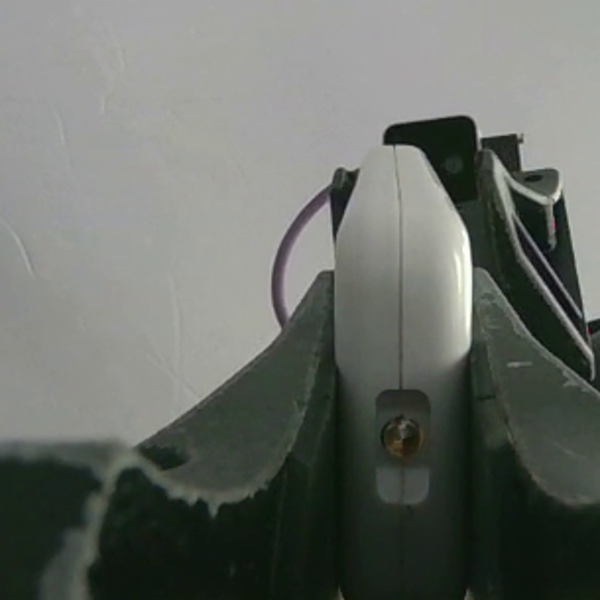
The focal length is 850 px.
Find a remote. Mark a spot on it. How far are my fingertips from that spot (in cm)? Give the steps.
Where the fingertips would meet: pixel (405, 290), depth ≈ 14.9 cm
Remote: pixel (404, 359), depth ≈ 9.9 cm
Forward = object depth − fingertip depth = 9.9 − 14.9 = -5.0 cm
Right of the fingertips ≈ 0.0 cm
Down from the fingertips ≈ 0.2 cm
Straight-line distance = √(forward² + right² + down²) = √((-5.0)² + 0.0² + 0.2²) = 5.0 cm
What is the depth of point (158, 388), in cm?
78.7
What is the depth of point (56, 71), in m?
0.815
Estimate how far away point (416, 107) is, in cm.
88.2
